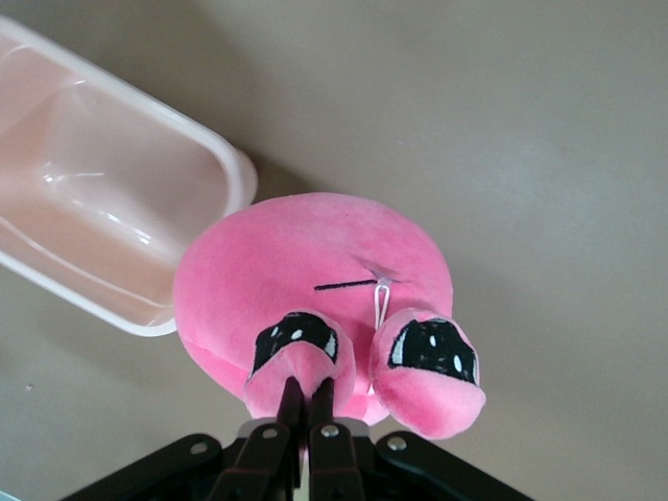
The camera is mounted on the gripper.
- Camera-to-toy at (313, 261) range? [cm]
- About 21.4 centimetres.
